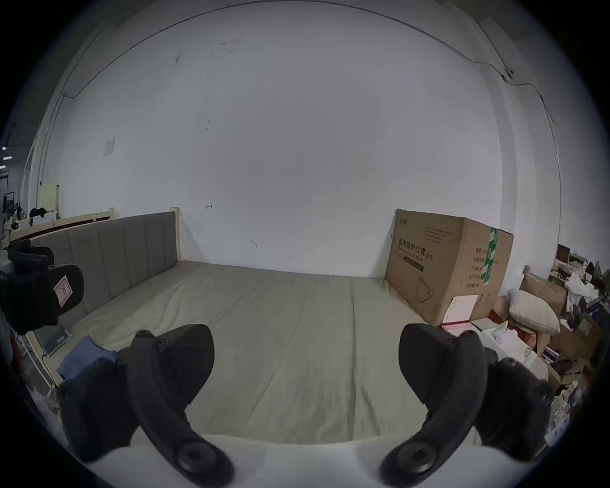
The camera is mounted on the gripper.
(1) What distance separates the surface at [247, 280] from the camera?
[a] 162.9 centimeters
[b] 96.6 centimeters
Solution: [b]
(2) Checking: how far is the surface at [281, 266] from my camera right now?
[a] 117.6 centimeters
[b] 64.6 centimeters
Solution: [a]
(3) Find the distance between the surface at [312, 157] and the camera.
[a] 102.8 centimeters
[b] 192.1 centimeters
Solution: [a]
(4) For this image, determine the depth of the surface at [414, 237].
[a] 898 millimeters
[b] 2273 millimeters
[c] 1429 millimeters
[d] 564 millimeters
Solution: [a]
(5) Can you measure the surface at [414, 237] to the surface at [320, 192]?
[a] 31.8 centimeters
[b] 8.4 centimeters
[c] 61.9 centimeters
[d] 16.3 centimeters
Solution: [c]
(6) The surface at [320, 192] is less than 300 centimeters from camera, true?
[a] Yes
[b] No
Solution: [a]
